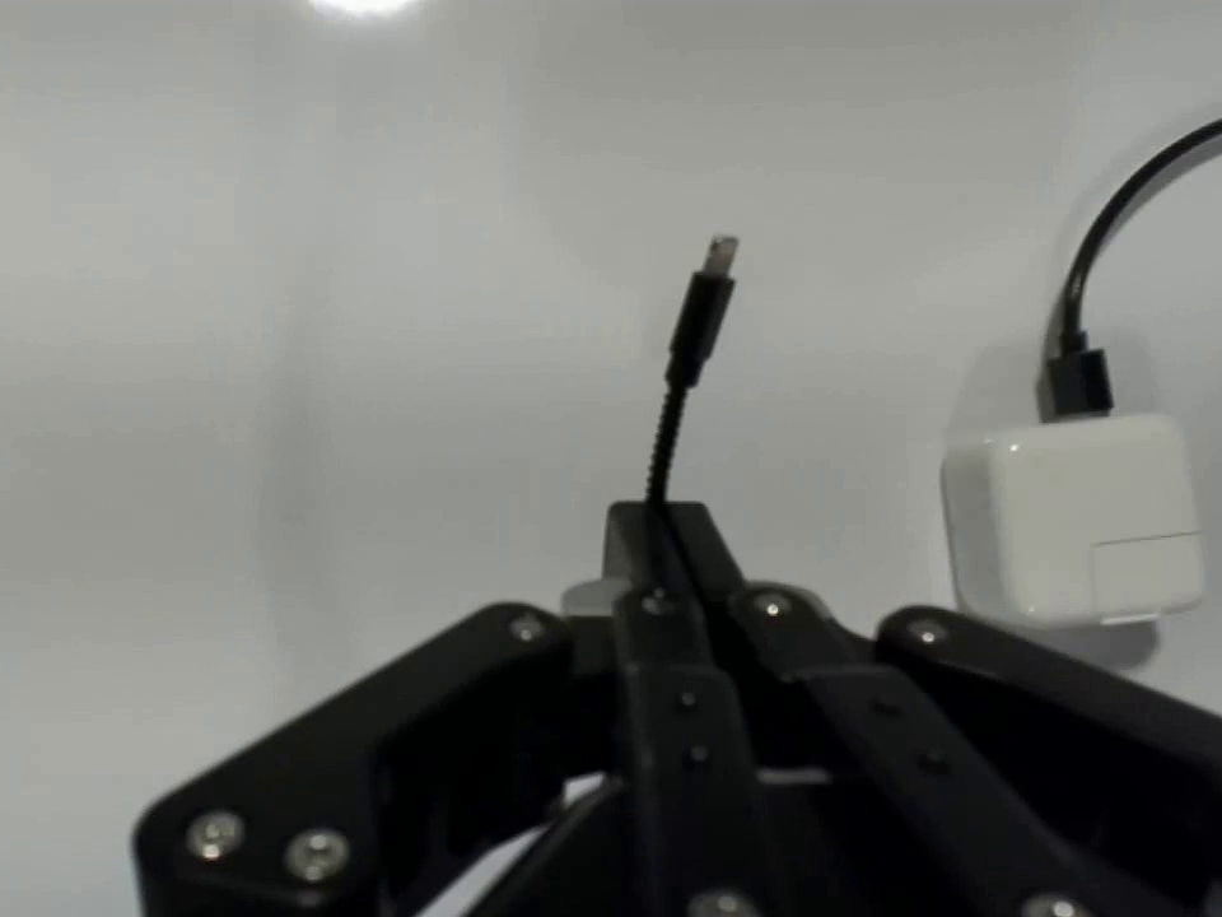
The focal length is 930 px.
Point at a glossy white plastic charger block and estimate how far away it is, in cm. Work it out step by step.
Position in the image: (1073, 524)
Endpoints: (1059, 422), (1086, 623)
Apparent size = √((1086 - 1059)² + (623 - 422)²) = 203 px
Real size ≈ 4.6 cm
Distance = focal length × real size / apparent size = 930 × 4.6 / 203 = 21.1 cm
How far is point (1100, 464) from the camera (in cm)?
21.4
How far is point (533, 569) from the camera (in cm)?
24.0
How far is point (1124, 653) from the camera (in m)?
0.238
